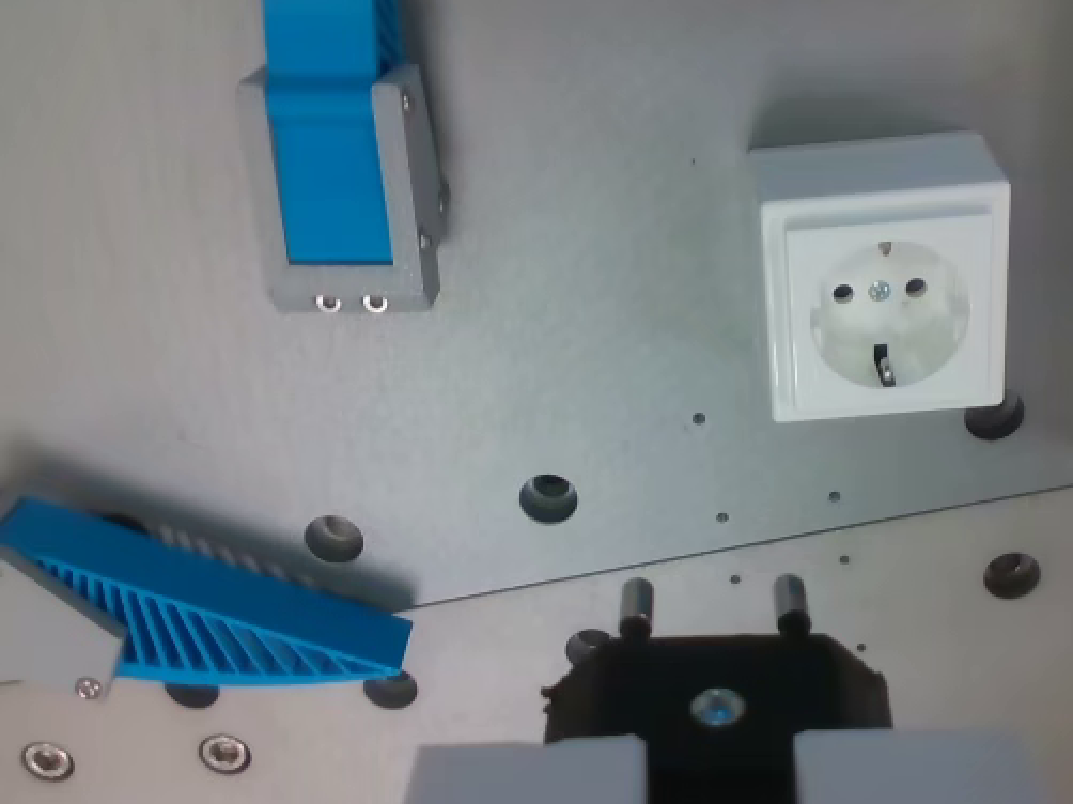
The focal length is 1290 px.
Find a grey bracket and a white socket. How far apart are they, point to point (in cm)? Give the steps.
Grey bracket: pixel (407, 283), depth ≈ 33.1 cm
White socket: pixel (885, 234), depth ≈ 31.4 cm
Offset across the image ≈ 12.0 cm
Depth offset = 33.1 − 31.4 = 1.7 cm
Total distance = √(offset across the image² + depth offset²) = √(12.0² + 1.7²) = 12.1 cm
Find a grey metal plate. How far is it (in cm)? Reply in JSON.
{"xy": [610, 41], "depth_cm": 34.2}
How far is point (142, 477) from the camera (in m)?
0.403
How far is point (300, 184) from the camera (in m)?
0.321
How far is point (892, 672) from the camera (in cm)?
44.4
